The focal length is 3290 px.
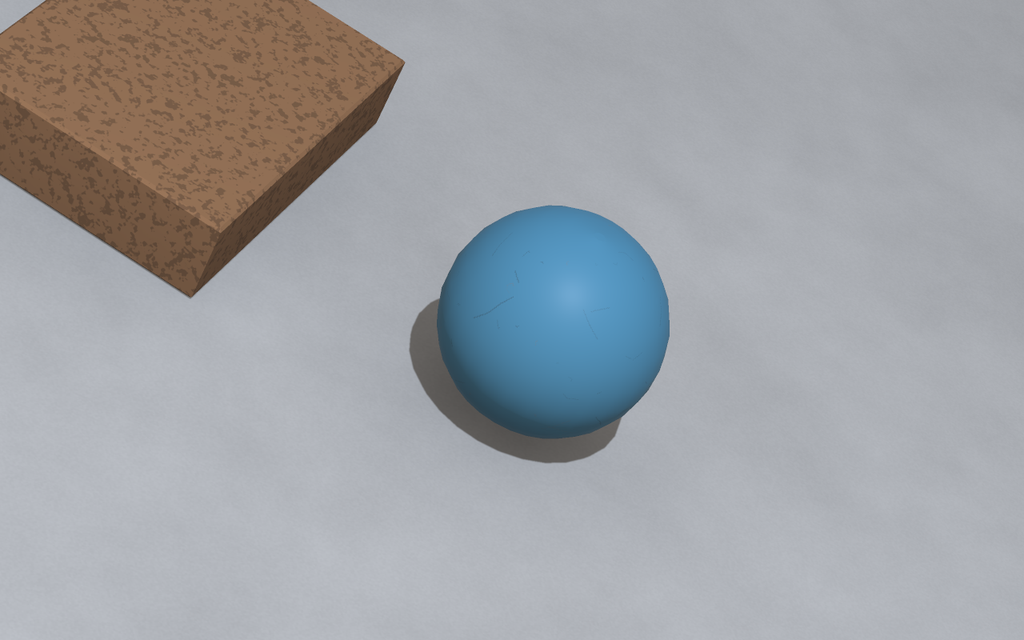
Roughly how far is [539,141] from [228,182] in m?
0.134

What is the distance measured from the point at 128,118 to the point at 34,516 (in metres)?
0.124

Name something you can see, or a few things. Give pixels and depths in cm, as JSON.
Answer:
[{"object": "ball", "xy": [553, 322], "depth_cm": 77.4}]

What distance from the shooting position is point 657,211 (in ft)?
2.978

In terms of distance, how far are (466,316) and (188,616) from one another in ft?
0.359

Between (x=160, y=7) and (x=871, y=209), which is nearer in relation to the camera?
(x=160, y=7)

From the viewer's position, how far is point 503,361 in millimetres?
778

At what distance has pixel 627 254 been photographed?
78.6cm

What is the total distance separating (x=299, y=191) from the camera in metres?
0.844

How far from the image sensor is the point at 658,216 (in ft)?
2.973

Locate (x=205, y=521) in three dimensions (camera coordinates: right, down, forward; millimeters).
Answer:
(-69, 45, 744)

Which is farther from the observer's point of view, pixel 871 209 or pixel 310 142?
pixel 871 209

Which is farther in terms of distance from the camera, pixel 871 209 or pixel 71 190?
pixel 871 209

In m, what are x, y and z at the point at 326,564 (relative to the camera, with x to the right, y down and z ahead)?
(-0.042, 0.056, 0.749)

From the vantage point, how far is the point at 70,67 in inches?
31.90

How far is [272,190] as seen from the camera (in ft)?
2.664

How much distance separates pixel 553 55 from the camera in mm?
945
